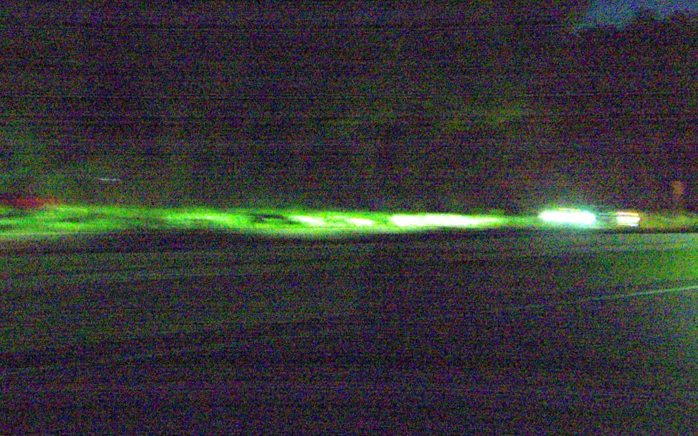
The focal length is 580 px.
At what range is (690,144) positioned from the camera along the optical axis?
62.5 m

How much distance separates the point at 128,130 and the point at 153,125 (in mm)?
4061

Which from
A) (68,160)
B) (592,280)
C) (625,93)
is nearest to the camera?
(592,280)

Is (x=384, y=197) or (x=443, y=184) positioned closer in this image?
(x=384, y=197)

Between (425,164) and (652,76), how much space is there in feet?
91.5

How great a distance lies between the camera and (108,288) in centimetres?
583

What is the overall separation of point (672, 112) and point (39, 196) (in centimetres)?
5330

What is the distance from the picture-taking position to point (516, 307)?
7988 mm

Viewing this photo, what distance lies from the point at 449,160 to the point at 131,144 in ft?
68.4

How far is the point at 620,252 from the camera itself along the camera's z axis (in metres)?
12.0

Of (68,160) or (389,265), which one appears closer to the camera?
(389,265)

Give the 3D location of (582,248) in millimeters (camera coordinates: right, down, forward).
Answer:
(3986, 489, 10748)

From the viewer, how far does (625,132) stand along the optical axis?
178ft

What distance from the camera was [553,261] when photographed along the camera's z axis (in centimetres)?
1021

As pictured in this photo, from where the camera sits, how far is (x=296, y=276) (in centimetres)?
723

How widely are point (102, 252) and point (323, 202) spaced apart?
83.3ft

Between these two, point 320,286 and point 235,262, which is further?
point 320,286

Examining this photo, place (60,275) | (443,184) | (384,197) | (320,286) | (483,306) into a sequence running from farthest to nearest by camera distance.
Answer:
(443,184) > (384,197) > (483,306) > (320,286) > (60,275)

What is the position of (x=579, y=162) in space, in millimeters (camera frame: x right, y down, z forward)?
(17288, -4100, 46897)

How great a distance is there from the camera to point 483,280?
895cm

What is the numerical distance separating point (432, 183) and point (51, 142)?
23.7 metres

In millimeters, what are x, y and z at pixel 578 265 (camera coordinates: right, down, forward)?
(3989, 799, 10997)

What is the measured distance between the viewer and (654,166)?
178 ft
